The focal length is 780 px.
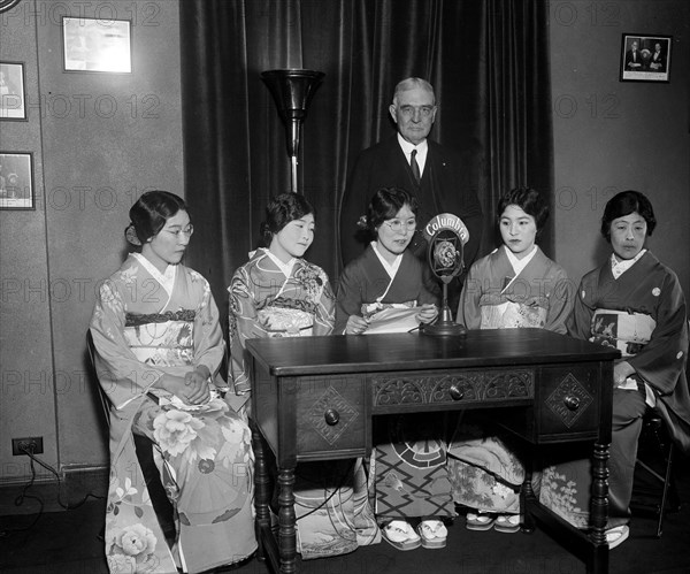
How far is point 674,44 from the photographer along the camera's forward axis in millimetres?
4664

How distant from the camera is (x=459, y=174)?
424 cm

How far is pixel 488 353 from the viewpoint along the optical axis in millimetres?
2857

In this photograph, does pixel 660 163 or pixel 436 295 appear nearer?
pixel 436 295

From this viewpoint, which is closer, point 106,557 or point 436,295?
point 106,557

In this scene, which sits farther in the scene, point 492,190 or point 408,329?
point 492,190

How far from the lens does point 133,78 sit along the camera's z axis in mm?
3947

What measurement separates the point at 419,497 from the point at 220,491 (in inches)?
36.2

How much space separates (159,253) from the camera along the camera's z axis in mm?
3391

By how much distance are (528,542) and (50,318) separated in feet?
8.35

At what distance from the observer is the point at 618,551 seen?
3383 mm

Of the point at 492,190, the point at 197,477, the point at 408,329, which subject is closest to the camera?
the point at 197,477

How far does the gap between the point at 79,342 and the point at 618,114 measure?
3.32 metres

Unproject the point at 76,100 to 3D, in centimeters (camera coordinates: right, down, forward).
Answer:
(-134, -93, 388)

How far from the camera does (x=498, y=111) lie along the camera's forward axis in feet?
14.5

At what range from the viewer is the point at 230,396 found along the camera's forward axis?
3660mm

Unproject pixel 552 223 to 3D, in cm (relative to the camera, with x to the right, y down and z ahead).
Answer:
(121, -37, 455)

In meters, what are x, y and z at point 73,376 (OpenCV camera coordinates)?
(-1.39, 0.46, 3.98)

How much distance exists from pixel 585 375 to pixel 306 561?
140 centimetres

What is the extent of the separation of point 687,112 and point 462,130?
58.1 inches

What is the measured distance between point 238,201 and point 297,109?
0.57 meters

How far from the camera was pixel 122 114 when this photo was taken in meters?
3.95

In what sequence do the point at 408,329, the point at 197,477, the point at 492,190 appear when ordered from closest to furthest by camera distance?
the point at 197,477, the point at 408,329, the point at 492,190
